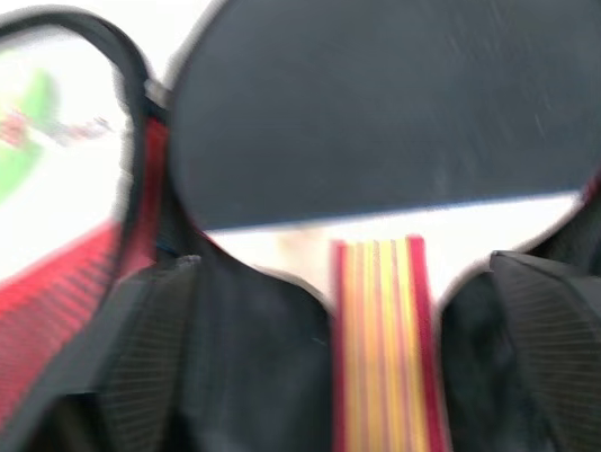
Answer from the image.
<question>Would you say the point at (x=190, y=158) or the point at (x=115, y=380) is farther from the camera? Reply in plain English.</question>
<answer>Looking at the point at (x=190, y=158) and the point at (x=115, y=380), the one further back is the point at (x=190, y=158).</answer>
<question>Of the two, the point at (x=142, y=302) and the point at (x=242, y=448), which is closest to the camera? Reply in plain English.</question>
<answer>In this photo, of the point at (x=142, y=302) and the point at (x=242, y=448), the one closer to the camera is the point at (x=142, y=302).</answer>
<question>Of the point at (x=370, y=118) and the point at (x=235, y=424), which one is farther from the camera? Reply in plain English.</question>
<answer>Depth comparison of the point at (x=235, y=424) and the point at (x=370, y=118): the farther is the point at (x=370, y=118).</answer>
